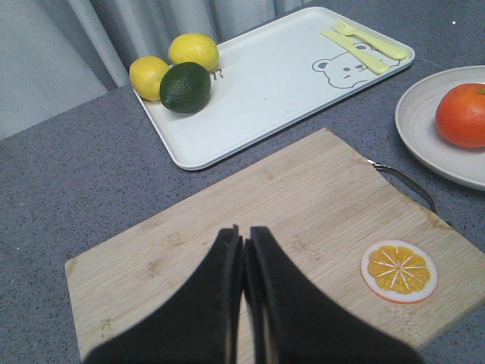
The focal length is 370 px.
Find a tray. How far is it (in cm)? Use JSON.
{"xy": [280, 83], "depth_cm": 56.5}
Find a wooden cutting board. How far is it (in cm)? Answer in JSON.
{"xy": [304, 205], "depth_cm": 38.0}
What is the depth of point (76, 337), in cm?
34.3
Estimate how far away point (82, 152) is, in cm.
54.1
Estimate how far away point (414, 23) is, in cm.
61.5
